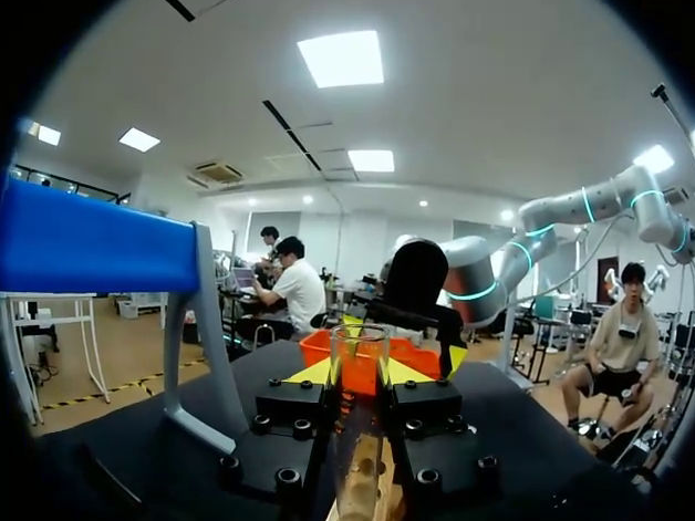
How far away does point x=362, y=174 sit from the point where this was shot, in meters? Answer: 3.639 meters
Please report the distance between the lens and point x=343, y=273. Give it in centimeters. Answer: 537.0 centimeters
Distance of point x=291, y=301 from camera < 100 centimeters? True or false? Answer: false
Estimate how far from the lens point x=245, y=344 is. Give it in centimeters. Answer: 120.1 centimeters
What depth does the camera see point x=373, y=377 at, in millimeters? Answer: 96 millimeters
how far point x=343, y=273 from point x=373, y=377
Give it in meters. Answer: 5.281 meters
